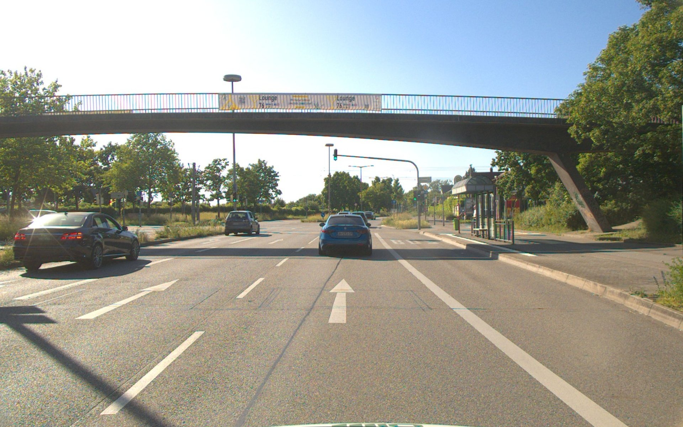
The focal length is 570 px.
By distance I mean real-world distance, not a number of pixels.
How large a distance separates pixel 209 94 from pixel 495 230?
1524cm

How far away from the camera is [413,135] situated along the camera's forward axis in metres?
29.3

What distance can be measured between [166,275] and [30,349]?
7.64 meters

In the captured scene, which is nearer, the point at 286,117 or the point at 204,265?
the point at 204,265

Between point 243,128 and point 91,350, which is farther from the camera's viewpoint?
point 243,128

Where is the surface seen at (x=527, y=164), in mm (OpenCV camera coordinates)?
(12679, -3066, 40309)

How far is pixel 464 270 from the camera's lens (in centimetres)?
1474

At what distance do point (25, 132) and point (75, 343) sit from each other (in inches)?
1041

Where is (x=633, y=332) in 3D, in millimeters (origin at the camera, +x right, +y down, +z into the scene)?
(3728, 1516, 7487)

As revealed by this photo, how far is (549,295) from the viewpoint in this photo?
10.5 m

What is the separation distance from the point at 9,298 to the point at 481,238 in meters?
19.8

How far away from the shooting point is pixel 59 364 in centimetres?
609

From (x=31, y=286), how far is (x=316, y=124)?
1855cm

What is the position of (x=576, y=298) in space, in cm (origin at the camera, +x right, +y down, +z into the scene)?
(406, 149, 1016)

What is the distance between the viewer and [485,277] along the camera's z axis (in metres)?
13.3

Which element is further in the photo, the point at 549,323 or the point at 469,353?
the point at 549,323

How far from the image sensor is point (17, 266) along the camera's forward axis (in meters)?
14.4

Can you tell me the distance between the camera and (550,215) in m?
35.0

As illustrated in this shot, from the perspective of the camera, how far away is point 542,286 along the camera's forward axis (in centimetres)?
1174

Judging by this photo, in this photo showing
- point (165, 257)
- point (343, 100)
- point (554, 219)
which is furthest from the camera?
point (554, 219)

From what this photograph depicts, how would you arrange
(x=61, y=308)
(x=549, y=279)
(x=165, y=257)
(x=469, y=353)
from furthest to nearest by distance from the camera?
1. (x=165, y=257)
2. (x=549, y=279)
3. (x=61, y=308)
4. (x=469, y=353)

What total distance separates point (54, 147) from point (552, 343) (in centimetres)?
3770

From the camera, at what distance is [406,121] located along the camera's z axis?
2930 centimetres
